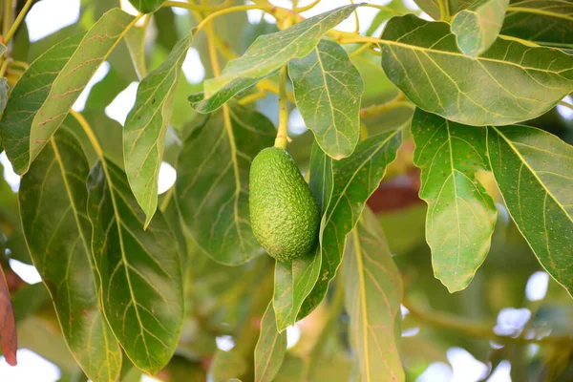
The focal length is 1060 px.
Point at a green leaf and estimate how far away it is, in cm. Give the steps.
Location: (136, 269)
Opposite edges: (105, 162), (160, 367)
Size in the image = sqrt((160 - 105)**2 + (367 - 162)**2) = 212 px
Actual size ~ 19.6 cm
Depth = focal length * actual size / size in the image = 1060 * 19.6 / 212 = 98.0 cm
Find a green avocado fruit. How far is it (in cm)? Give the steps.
Location: (282, 206)
Opposite edges: (267, 148), (294, 258)
Size in the image = sqrt((294 - 267)**2 + (258 - 148)**2) = 113 px
Actual size ~ 8.9 cm
Depth = focal length * actual size / size in the image = 1060 * 8.9 / 113 = 83.5 cm
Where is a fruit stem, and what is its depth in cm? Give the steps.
Location: (283, 111)
Opposite edges: (282, 148), (285, 65)
Size in the image = sqrt((285 - 282)**2 + (148 - 65)**2) = 83 px
Actual size ~ 7.0 cm
Depth = focal length * actual size / size in the image = 1060 * 7.0 / 83 = 89.4 cm
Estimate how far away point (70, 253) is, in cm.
98.9
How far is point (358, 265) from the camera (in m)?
1.029
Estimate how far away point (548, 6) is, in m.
0.943
